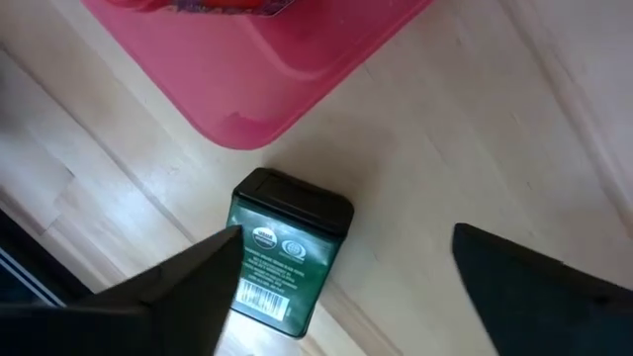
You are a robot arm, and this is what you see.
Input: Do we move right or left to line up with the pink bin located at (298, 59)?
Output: left
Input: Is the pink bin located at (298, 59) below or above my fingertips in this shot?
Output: above
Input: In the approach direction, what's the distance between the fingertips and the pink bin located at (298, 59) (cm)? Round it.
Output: around 6cm
